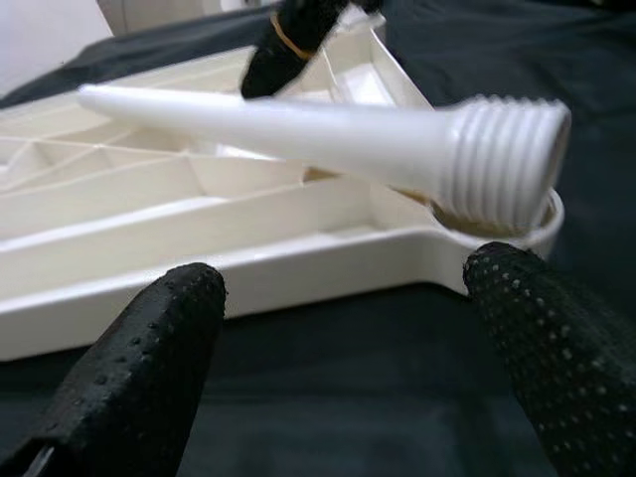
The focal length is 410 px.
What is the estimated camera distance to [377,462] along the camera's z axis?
5.46 inches

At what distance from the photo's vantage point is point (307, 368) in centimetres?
16.8

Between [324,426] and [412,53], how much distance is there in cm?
39.9

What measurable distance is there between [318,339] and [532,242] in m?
0.10

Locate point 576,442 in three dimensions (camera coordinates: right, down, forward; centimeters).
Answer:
(4.1, 3.3, 6.4)

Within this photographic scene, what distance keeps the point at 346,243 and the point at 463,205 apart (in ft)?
0.15

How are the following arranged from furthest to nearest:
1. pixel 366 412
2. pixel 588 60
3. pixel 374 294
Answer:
pixel 588 60, pixel 374 294, pixel 366 412

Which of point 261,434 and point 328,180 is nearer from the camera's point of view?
point 261,434

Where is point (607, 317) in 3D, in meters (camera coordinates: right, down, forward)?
(0.047, 0.013, 0.065)

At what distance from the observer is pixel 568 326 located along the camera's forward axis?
65 millimetres

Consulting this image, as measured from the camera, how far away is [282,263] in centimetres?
17.0

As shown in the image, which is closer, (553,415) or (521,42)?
(553,415)

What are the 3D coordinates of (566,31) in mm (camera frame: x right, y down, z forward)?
(244, -205, 397)

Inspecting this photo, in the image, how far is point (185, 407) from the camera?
6.9cm

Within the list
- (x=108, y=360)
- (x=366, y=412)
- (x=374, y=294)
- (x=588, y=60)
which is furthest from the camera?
(x=588, y=60)

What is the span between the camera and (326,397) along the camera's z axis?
0.518ft

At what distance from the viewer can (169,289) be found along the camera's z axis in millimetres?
78

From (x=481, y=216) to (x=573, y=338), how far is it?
91 mm

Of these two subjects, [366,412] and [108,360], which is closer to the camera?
[108,360]

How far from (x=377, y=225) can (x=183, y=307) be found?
0.15m

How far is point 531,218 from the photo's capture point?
14.0 centimetres

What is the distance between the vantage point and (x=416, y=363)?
0.16 m

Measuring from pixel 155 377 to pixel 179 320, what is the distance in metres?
0.01
